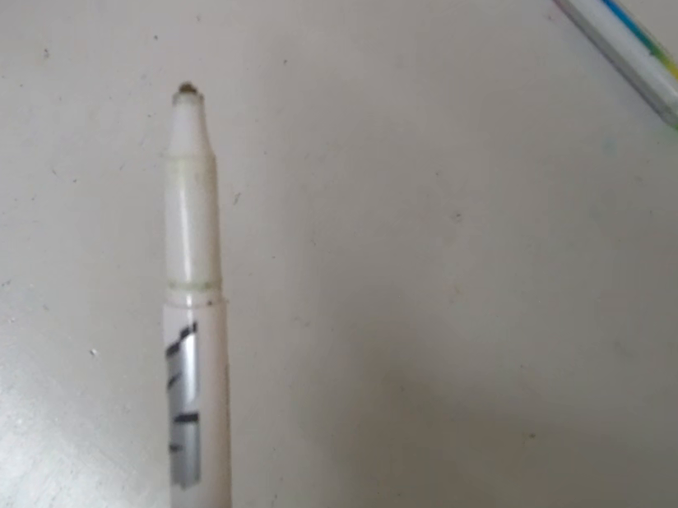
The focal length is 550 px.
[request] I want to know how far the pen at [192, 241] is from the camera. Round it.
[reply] about 3 inches
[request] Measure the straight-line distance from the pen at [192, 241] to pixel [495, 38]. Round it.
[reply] about 5 inches
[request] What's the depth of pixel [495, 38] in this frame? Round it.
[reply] about 7 inches
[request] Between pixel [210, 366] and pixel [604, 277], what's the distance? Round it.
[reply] about 5 inches
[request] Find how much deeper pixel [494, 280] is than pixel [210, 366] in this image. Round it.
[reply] about 4 inches
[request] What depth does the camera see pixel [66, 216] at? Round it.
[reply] about 6 inches
